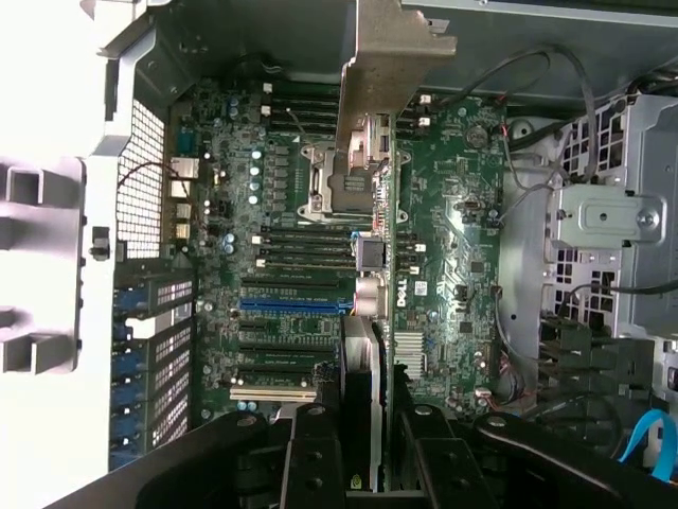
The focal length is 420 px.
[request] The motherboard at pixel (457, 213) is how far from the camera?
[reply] approx. 39.7 centimetres
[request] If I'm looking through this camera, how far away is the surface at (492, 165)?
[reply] approx. 39.8 centimetres
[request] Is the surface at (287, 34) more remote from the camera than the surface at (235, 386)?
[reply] no
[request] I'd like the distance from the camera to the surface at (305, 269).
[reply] approx. 38.8 centimetres
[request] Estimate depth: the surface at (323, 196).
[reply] approx. 38.5 centimetres
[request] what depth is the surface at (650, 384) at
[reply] approx. 33.0 centimetres
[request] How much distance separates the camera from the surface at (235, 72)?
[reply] approx. 37.1 centimetres
